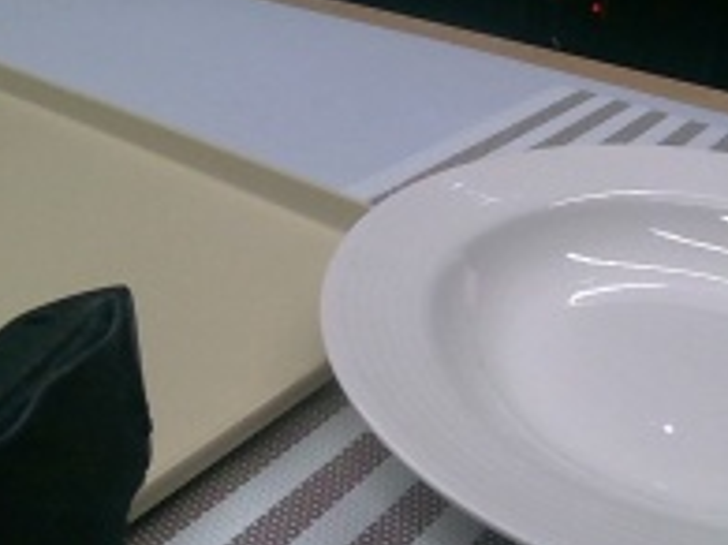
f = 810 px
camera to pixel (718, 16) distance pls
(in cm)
Approximately 175.2cm
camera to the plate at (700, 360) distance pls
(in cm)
Approximately 23.8cm
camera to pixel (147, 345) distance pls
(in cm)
Approximately 25.6cm
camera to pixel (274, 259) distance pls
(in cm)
Approximately 29.9cm
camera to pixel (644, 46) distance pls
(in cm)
Approximately 193.0cm
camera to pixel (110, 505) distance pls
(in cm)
Approximately 7.9cm
